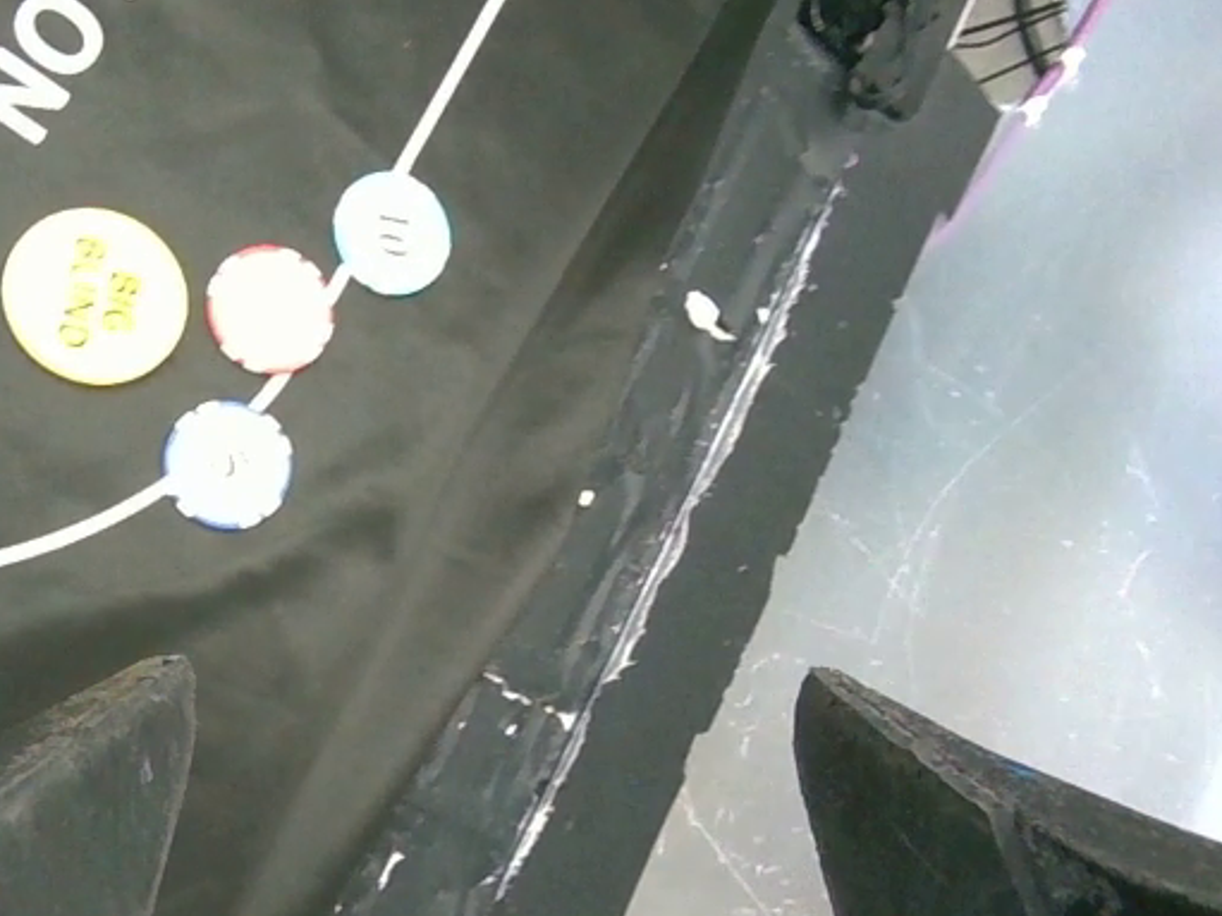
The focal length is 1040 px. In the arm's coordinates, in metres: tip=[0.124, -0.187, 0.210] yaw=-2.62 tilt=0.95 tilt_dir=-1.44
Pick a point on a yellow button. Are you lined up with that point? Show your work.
Yellow button: pixel (92, 295)
Where the gripper would land if it went straight down: (199, 601)
Offset right in the image ~ -0.031 m
Offset up in the image ~ 0.090 m
Image right, in the arm's axes = (cos(yaw), sin(yaw)) = (cos(-2.62), sin(-2.62)) = (-0.867, -0.498)
Image up, in the arm's axes = (-sin(yaw), cos(yaw)) = (0.498, -0.867)
Move = offset right * image right + offset up * image up = -0.031 * (-0.867, -0.498) + 0.090 * (0.498, -0.867) = (0.072, -0.063) m
Goal = tip + move = (0.124, -0.187) + (0.072, -0.063) = (0.196, -0.250) m
Length of the move = sqrt(0.072**2 + (-0.063)**2) = 0.096 m
Lined up (within 0.02 m)? 0.096 >= 0.02, so no
